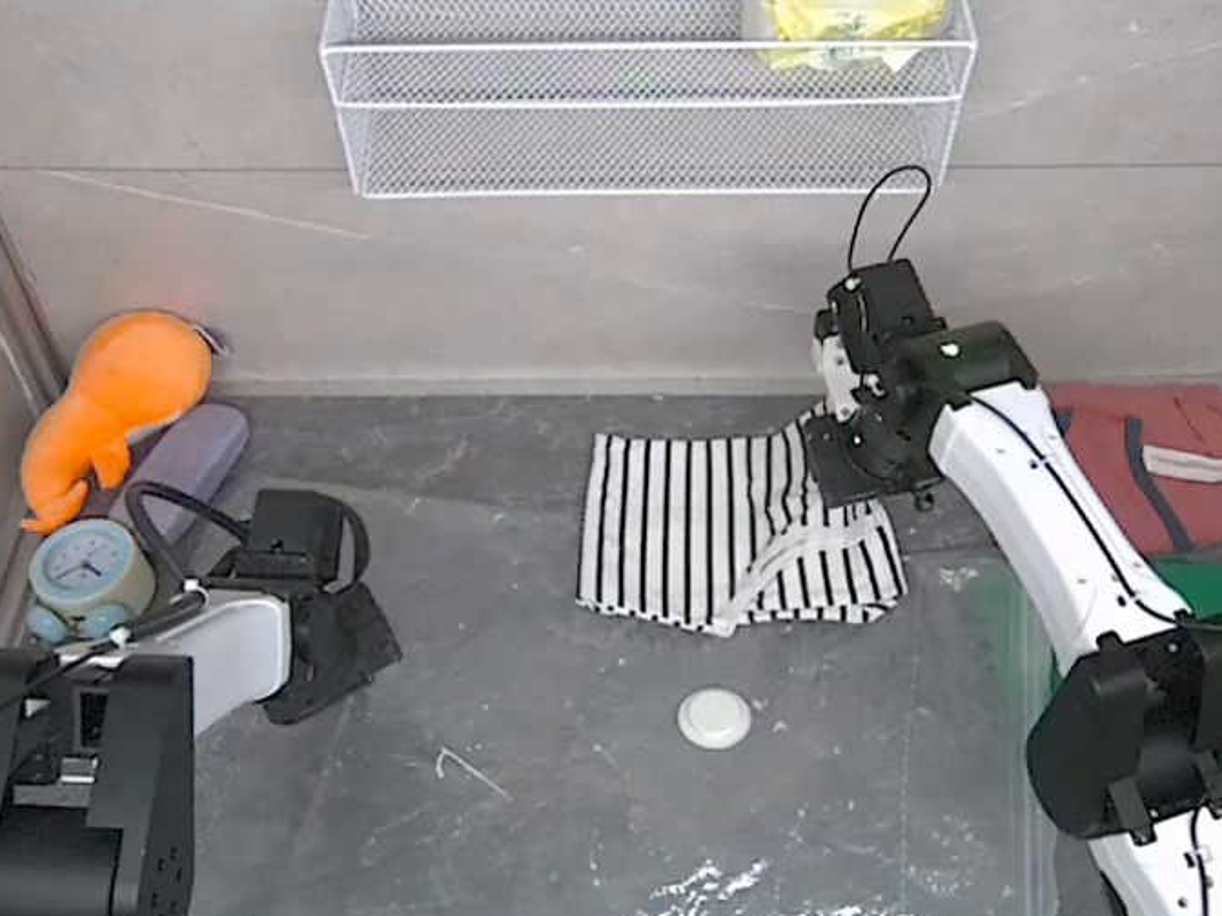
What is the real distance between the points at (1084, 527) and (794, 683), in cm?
34.0
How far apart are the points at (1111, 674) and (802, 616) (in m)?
0.383
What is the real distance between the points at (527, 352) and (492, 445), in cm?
10.5
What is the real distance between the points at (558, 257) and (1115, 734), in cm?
65.0
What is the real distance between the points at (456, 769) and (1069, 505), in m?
0.487
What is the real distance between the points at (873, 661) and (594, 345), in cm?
40.1
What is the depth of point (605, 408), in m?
1.228
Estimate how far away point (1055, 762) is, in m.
0.736
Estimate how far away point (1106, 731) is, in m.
0.702
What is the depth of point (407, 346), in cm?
124.6
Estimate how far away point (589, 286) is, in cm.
118.1
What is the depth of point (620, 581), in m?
1.070
